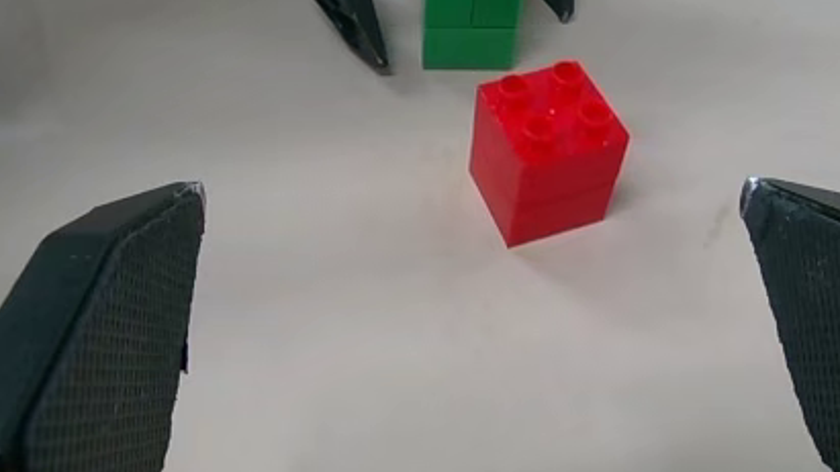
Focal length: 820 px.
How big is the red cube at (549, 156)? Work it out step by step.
Actual span ~ 4.9 cm
Edge pixels: (524, 71), (572, 230)
Span in the image = sqrt((572 - 524)**2 + (230 - 71)**2) = 166 px
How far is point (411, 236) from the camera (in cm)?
23.5
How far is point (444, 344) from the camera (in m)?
0.212
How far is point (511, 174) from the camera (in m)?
0.215
